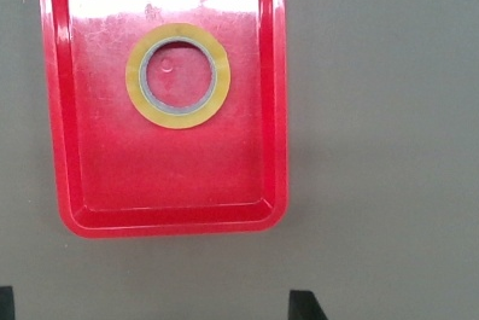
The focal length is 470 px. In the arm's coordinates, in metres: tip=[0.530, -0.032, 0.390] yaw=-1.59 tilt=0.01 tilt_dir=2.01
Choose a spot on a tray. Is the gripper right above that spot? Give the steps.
Tray: pixel (72, 203)
Where the gripper would land: (177, 141)
Offset right in the picture ≈ -0.123 m
Offset up in the picture ≈ -0.068 m
Picture right, in the arm's axes = (cos(yaw), sin(yaw)) = (cos(-1.59), sin(-1.59)) = (-0.019, -1.000)
Picture up, in the arm's axes = (-sin(yaw), cos(yaw)) = (1.000, -0.019)
Move = offset right · picture right + offset up · picture up = -0.123 · (-0.019, -1.000) + (-0.068) · (1.000, -0.019) = (-0.066, 0.124) m
Goal = tip + move = (0.530, -0.032) + (-0.066, 0.124) = (0.464, 0.092) m
Length of the move = √((-0.066)² + 0.124²) = 0.140 m
Lined up (within 0.02 m)? 0.140 ≥ 0.02, so no
